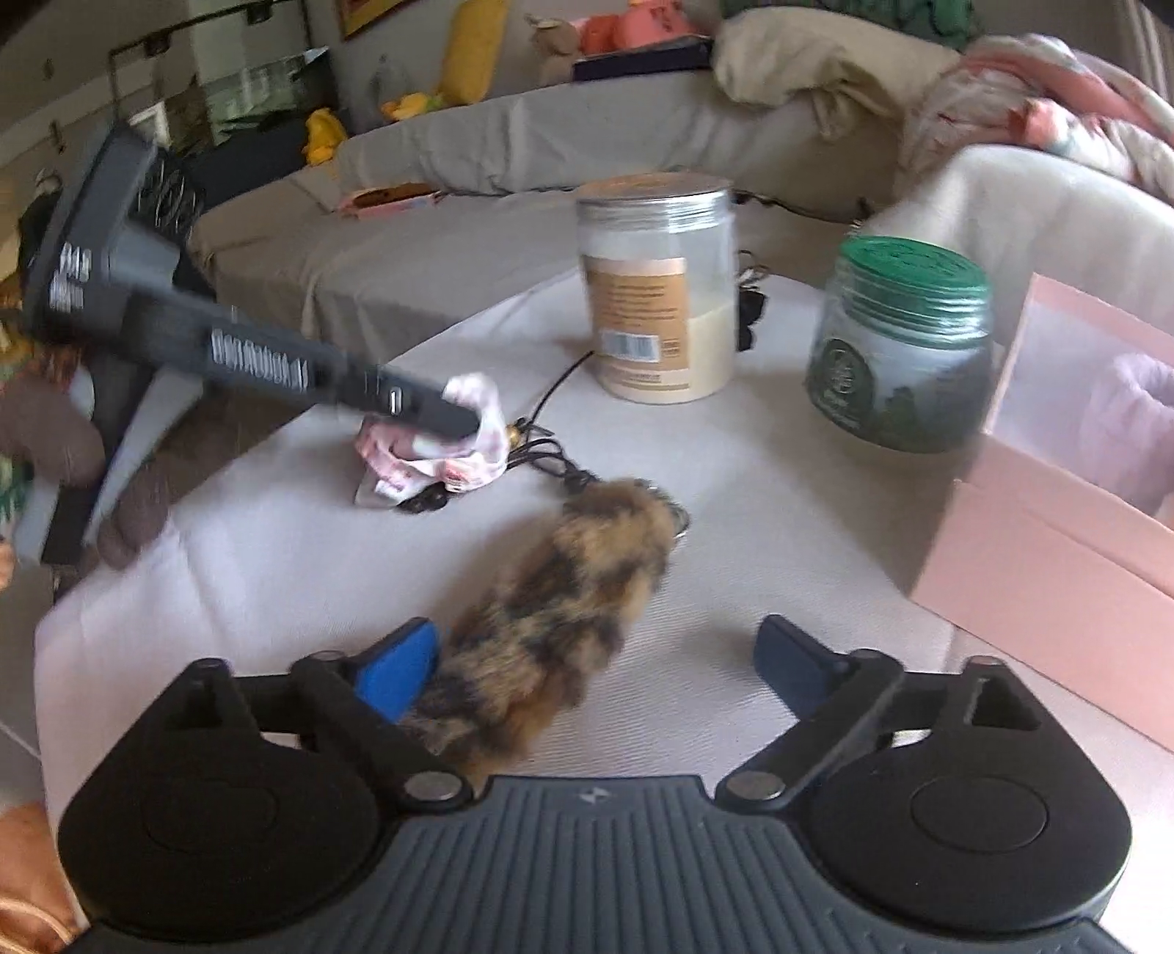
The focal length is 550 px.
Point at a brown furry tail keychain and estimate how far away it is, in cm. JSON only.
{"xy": [558, 602], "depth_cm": 13.8}
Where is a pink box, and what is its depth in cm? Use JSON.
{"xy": [1065, 544], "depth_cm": 10.5}
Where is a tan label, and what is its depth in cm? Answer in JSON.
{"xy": [661, 294], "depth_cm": 22.5}
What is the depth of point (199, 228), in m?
1.453
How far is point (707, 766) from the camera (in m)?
0.130
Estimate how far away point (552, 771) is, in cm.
13.5
